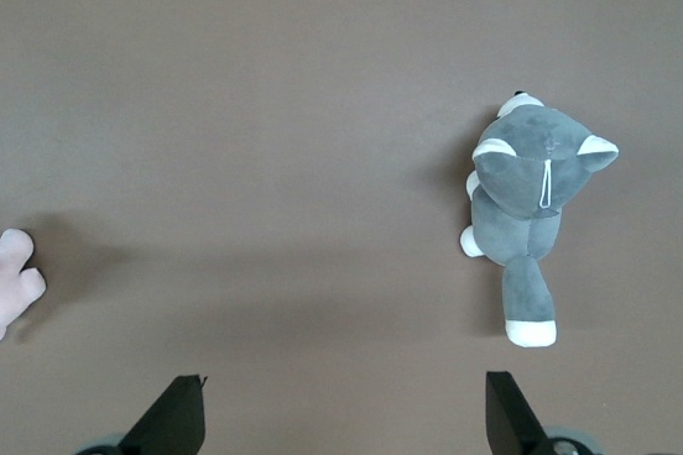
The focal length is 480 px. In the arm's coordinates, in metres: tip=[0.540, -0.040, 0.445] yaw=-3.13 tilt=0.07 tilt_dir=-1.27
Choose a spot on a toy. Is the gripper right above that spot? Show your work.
Toy: at (535, 157)
Going straight down, the gripper lands at: (372, 234)
Error right in the picture ≈ 0.159 m
Error up in the picture ≈ 0.090 m
Picture right, in the arm's axes = (cos(yaw), sin(yaw)) = (cos(-3.13), sin(-3.13)) = (-1.000, -0.012)
Picture up, in the arm's axes = (-sin(yaw), cos(yaw)) = (0.012, -1.000)
Move = error right × picture right + error up × picture up = 0.159 × (-1.000, -0.012) + 0.090 × (0.012, -1.000) = (-0.158, -0.092) m
Target = tip + move = (0.540, -0.040) + (-0.158, -0.092) = (0.382, -0.132) m
Distance to move = √((-0.158)² + (-0.092)²) = 0.183 m
Lined up (within 0.02 m)? 0.183 ≥ 0.02, so no
